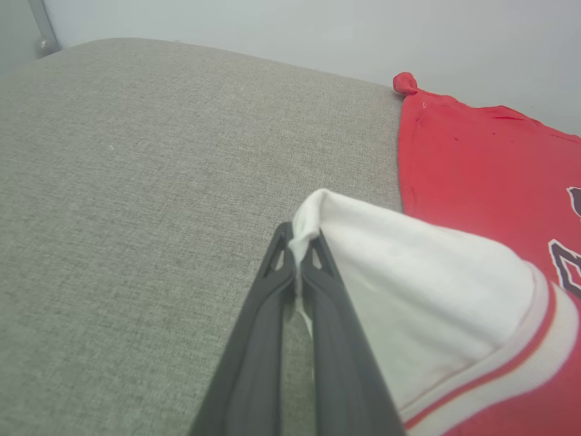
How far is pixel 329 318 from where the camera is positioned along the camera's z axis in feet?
0.22

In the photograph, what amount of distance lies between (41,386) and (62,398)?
0.01 metres

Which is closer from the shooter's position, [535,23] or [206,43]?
[535,23]

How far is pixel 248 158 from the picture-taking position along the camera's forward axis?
0.707 feet

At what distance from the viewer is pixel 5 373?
121 millimetres

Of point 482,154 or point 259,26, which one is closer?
point 482,154

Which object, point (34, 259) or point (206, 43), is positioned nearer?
point (34, 259)

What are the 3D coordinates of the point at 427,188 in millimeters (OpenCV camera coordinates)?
(102, -22, 214)

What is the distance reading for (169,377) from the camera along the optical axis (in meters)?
0.12

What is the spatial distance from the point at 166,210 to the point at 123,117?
0.374 ft

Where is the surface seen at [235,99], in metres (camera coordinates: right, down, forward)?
(-0.051, -0.110, 0.277)

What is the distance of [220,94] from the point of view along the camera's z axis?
0.28 meters

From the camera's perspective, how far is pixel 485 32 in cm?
44.7

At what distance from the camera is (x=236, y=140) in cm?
22.9

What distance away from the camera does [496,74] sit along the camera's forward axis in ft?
1.59

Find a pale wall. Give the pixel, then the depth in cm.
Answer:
[290,31], 51.9 cm

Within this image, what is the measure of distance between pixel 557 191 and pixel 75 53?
507mm

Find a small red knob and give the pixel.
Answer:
(405, 82)

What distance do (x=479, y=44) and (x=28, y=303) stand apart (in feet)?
2.08
